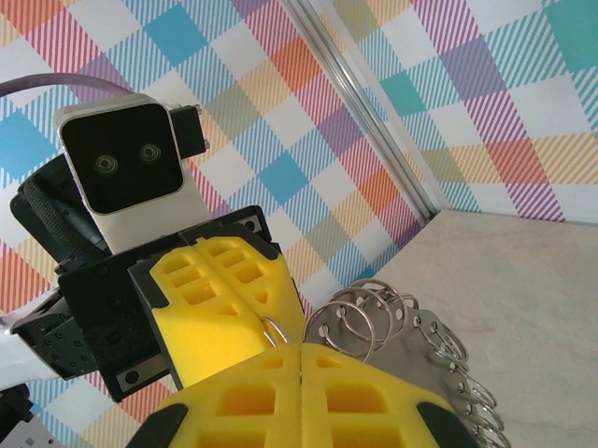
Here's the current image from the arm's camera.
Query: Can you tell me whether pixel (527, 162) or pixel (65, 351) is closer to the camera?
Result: Pixel (65, 351).
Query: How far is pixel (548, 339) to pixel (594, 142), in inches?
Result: Looks like 10.7 inches.
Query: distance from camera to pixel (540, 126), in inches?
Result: Somewhere near 21.1 inches.
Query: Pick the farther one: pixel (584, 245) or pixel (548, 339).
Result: I think pixel (584, 245).
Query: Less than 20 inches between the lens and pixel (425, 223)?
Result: no
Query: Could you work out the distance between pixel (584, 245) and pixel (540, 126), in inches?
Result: Roughly 7.6 inches.
